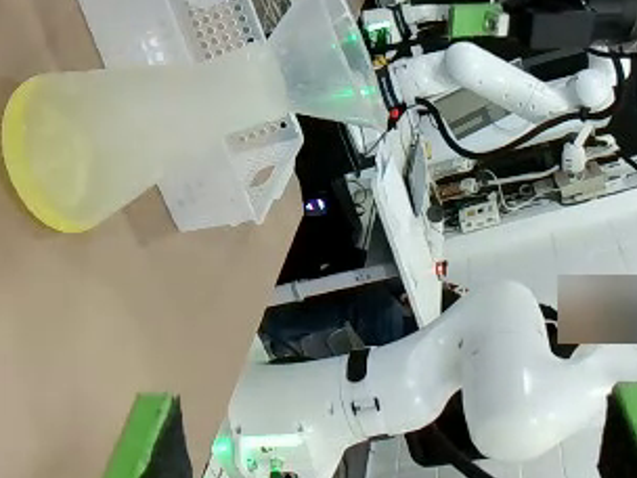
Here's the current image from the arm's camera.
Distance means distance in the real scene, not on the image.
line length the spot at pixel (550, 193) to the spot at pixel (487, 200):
44.5 centimetres
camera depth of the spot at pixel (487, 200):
514.3 centimetres
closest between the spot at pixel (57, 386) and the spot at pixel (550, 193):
the spot at pixel (57, 386)
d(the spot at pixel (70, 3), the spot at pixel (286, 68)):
22.7 centimetres
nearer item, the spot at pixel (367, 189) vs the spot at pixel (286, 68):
the spot at pixel (286, 68)
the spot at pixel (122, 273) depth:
53.7 centimetres
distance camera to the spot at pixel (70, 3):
53.9 centimetres
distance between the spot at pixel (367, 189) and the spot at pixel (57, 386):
238.3 centimetres
